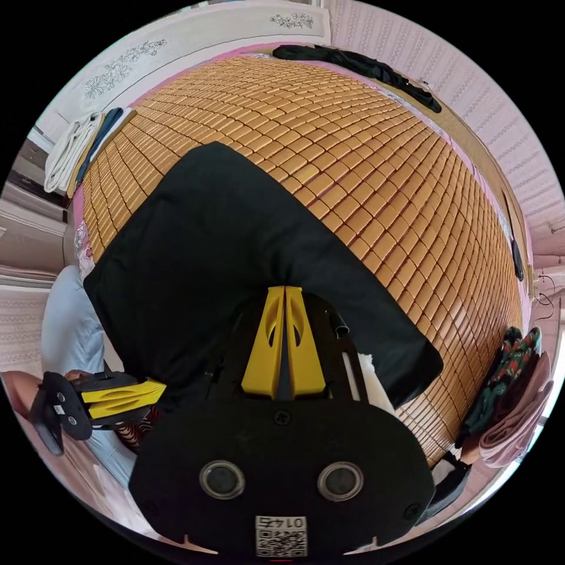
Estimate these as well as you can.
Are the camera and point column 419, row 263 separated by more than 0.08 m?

yep

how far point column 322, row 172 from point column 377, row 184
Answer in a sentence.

Point column 377, row 184 lies at a distance from point column 322, row 172 of about 0.079 m.

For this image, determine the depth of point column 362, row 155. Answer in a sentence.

The depth of point column 362, row 155 is 0.181 m.

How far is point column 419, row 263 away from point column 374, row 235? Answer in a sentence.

Point column 419, row 263 and point column 374, row 235 sit about 0.077 m from each other.

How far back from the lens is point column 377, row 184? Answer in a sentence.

Point column 377, row 184 has a depth from the camera of 0.178 m.

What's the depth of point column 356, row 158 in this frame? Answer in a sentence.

The camera depth at point column 356, row 158 is 0.180 m.

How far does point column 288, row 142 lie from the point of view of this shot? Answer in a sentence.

The distance from the camera to point column 288, row 142 comes out to 0.179 m.

